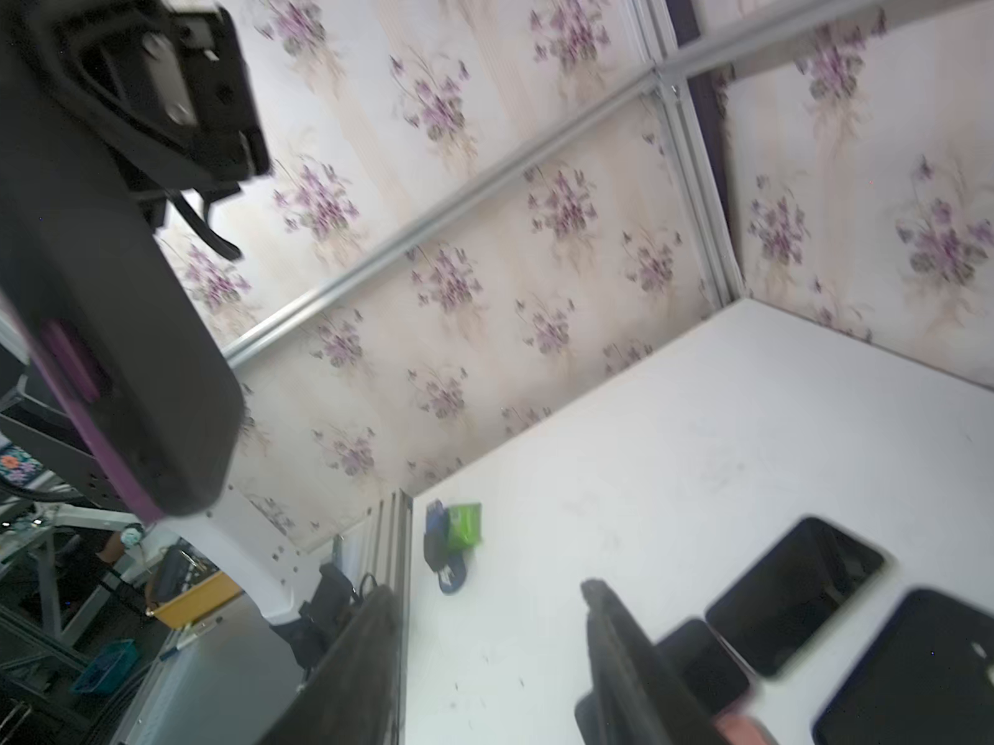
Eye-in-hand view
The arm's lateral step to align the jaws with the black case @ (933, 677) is 31.6 cm right.
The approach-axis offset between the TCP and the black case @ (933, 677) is 11.2 cm.
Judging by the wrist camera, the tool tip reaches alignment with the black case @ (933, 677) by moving down.
